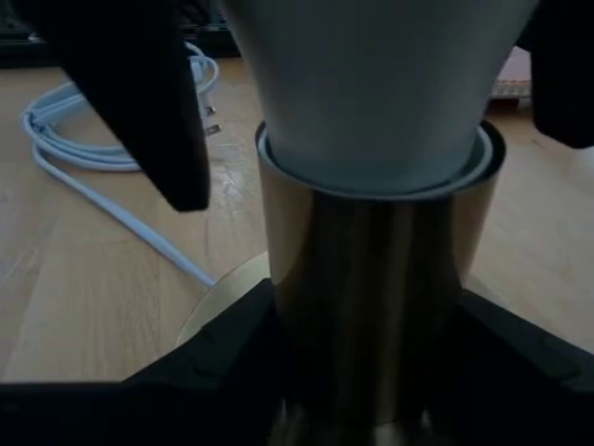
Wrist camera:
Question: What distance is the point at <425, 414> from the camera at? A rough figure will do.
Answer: 9 cm.

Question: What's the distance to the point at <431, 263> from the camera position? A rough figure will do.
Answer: 6 cm.

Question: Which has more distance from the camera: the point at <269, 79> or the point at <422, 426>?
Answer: The point at <422, 426>.

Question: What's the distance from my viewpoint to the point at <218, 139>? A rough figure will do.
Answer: 30 cm.

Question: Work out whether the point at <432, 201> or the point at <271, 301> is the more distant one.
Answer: The point at <271, 301>.

